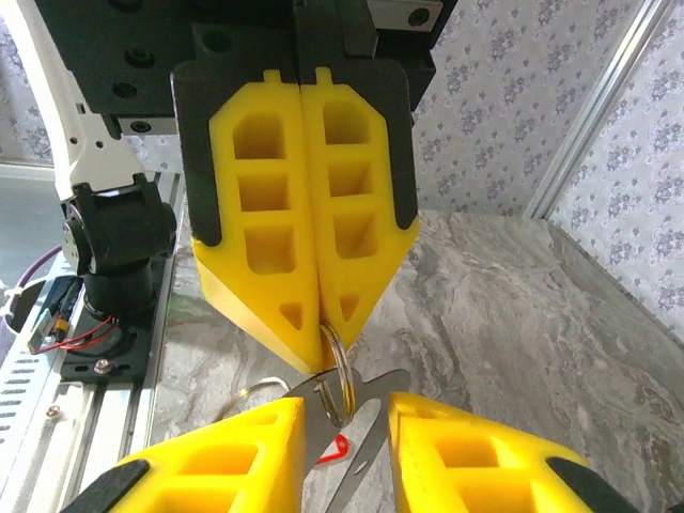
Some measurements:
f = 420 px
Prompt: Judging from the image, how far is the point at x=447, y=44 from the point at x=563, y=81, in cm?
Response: Straight line: 24.8 centimeters.

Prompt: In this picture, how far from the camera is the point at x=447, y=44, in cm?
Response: The camera is 66.1 centimeters from the point at x=447, y=44.

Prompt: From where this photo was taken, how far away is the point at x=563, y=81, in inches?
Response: Looks like 29.4 inches.

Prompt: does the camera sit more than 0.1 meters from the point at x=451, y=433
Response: nope

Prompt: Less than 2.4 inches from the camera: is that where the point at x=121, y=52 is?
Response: nope

